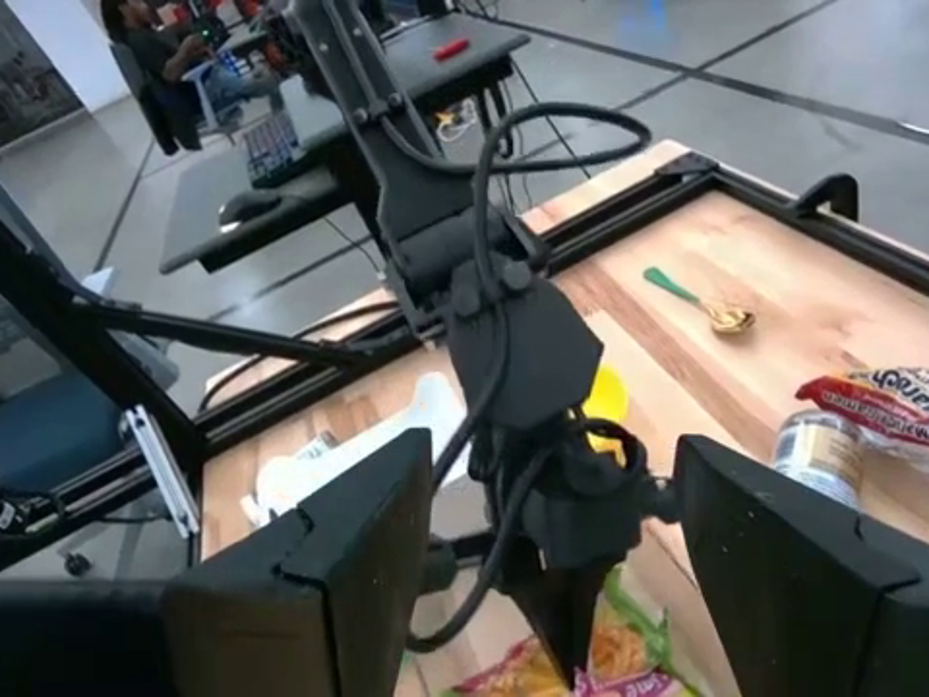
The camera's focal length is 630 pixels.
If the small bottle at (817, 455) were knocked straight sideways toward the farther of the photo's left and right edges, which edge would it head for, left or right? Return JSON.
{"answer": "left"}
Would shoving the small bottle at (817, 455) leftward bring it closer to the middle of the picture? Return JSON.
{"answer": "yes"}
